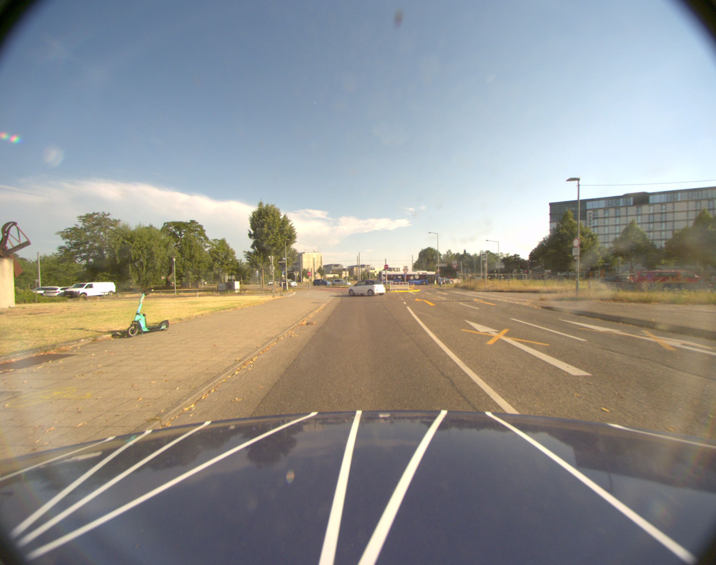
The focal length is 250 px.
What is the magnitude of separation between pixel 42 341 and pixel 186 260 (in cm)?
4034

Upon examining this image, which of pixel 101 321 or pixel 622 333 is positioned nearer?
pixel 622 333

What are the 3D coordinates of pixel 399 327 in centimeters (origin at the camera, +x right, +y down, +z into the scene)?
(136, 143, 843)

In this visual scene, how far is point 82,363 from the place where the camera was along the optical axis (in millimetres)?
4973

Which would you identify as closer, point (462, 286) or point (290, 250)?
point (462, 286)

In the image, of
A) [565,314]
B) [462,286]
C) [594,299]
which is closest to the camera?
[565,314]

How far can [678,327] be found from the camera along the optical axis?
21.9 ft

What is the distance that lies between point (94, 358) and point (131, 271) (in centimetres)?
4416

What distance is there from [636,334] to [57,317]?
1961 cm

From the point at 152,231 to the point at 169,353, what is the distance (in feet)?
151

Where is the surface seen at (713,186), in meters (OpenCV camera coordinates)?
(111.68, -31.16, 79.26)

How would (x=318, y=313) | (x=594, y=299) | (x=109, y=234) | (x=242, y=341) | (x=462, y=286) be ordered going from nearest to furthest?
(x=242, y=341), (x=318, y=313), (x=594, y=299), (x=462, y=286), (x=109, y=234)

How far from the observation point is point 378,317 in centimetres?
1081

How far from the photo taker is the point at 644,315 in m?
8.85

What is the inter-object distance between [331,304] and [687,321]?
1483 cm

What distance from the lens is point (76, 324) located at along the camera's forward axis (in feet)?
27.7

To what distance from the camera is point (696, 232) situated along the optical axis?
147 ft

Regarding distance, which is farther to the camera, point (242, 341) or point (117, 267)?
point (117, 267)

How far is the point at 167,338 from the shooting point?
6969 millimetres

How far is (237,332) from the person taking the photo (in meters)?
7.96

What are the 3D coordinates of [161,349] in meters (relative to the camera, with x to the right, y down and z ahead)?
(-4.68, 1.51, 5.96)

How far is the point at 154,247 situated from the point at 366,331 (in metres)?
44.2

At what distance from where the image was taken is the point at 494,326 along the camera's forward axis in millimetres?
7956
